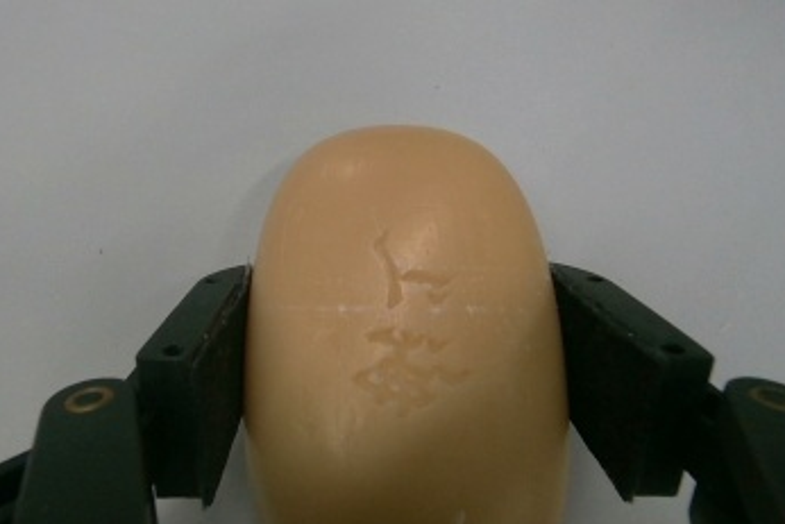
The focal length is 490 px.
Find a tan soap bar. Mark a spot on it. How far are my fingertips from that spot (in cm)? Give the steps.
Where the fingertips would meet: pixel (389, 305), depth ≈ 11.4 cm
Tan soap bar: pixel (404, 409), depth ≈ 6.7 cm
Forward = object depth - fingertip depth = 6.7 - 11.4 = -4.7 cm
Right of the fingertips ≈ -0.2 cm
Down from the fingertips ≈ 1.1 cm
Distance = √(forward² + right² + down²) = √((-4.7)² + (-0.2)² + 1.1²) = 4.8 cm
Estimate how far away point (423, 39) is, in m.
0.134
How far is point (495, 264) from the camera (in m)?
0.076
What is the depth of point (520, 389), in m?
0.070
